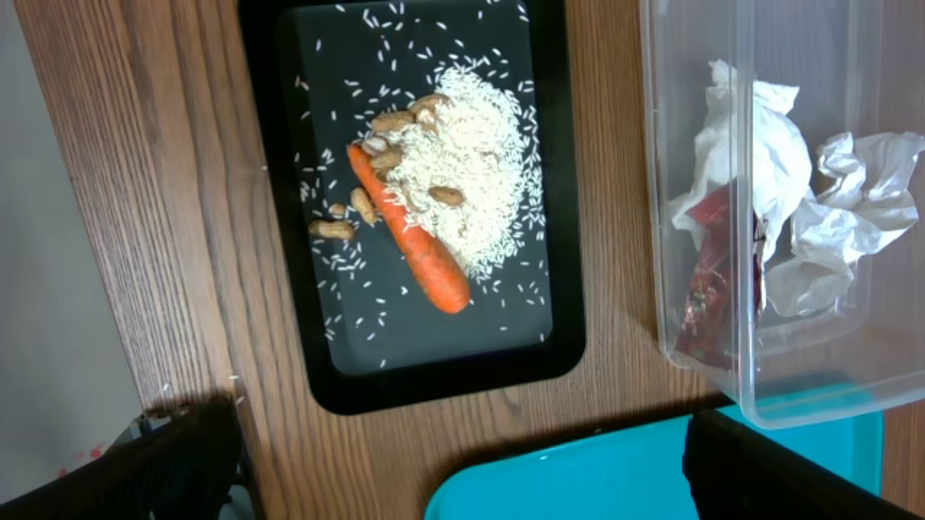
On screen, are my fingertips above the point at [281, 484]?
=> Yes.
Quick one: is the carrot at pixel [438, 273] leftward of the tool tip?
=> Yes
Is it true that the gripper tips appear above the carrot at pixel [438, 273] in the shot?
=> No.
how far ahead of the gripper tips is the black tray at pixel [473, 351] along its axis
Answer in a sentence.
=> Depth-wise, along the approach, the black tray at pixel [473, 351] lies in front of the fingers by 21.5 cm.
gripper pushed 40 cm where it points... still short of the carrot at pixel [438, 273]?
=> No
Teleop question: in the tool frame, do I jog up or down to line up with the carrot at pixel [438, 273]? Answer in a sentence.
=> In the tool frame, the vertical direction toward the carrot at pixel [438, 273] is down.
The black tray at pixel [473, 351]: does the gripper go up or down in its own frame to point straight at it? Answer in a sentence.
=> To aim directly at the black tray at pixel [473, 351], the end effector must shift, in its own frame, down.
